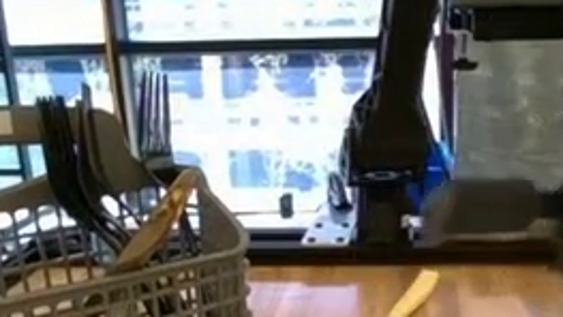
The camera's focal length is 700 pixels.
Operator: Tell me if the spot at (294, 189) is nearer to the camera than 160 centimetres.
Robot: Nope
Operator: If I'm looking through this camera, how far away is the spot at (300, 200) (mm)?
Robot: About 3452 millimetres
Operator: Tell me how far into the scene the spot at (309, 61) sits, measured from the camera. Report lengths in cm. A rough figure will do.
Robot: About 332 centimetres
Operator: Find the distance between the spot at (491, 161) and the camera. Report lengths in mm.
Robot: About 2488 millimetres
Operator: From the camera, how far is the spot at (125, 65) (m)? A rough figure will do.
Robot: About 3.46 metres
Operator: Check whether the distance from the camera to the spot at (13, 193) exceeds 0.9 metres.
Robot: Nope
